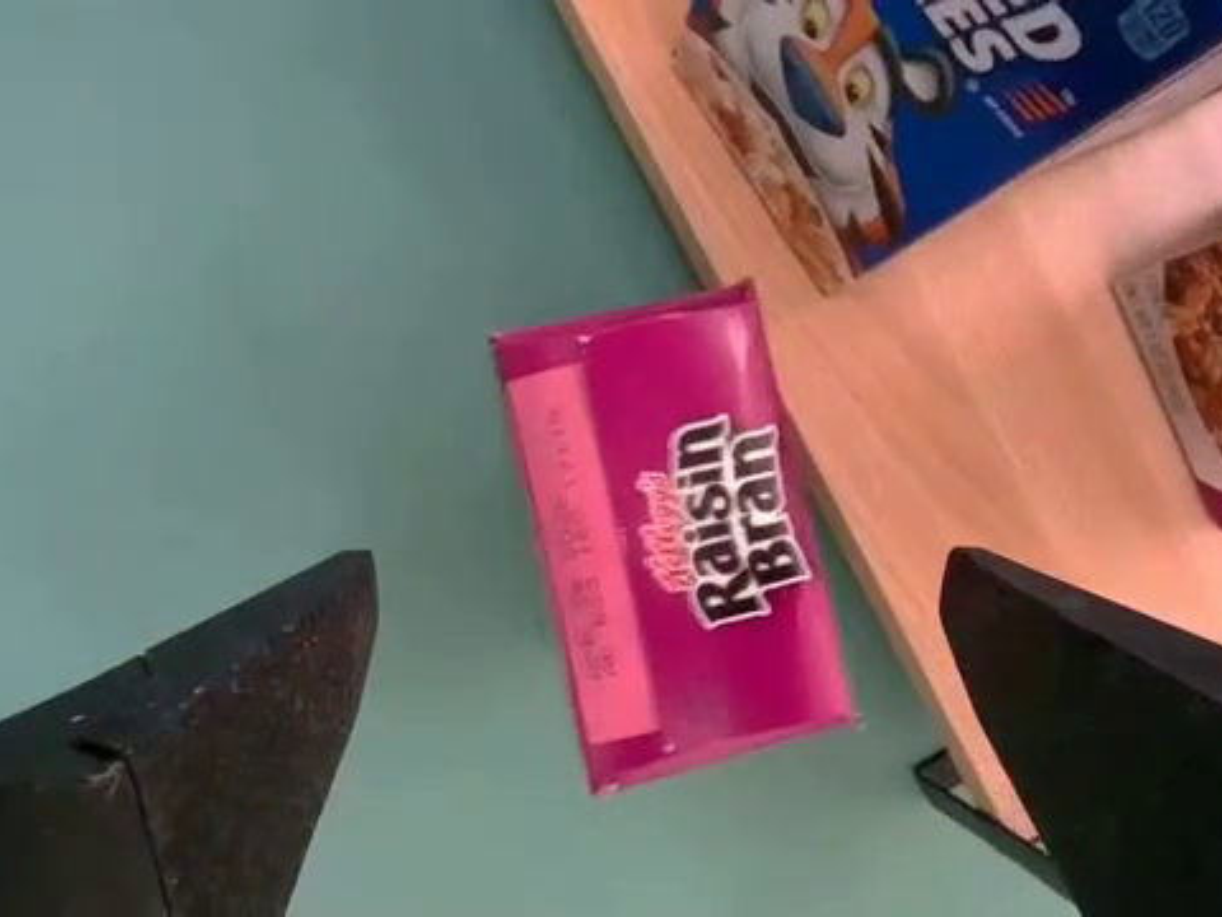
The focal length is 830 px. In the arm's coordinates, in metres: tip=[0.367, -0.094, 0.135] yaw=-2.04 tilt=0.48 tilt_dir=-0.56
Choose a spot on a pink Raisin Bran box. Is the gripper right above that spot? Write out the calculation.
Pink Raisin Bran box: at (660, 462)
Spot straight below the gripper: (657, 593)
Offset right in the picture ≈ 0.000 m
Offset up in the picture ≈ 0.021 m
Picture right, in the arm's axes = (cos(yaw), sin(yaw)) = (cos(-2.04), sin(-2.04)) = (-0.452, -0.892)
Picture up, in the arm's axes = (-sin(yaw), cos(yaw)) = (0.892, -0.452)
Move = offset right × picture right + offset up × picture up = 0.000 × (-0.452, -0.892) + 0.021 × (0.892, -0.452) = (0.019, -0.009) m
Target = tip + move = (0.367, -0.094) + (0.019, -0.009) = (0.386, -0.103) m
Length of the move = √(0.019² + (-0.009)²) = 0.021 m
Lined up (within 0.02 m)? 0.021 ≥ 0.02, so no
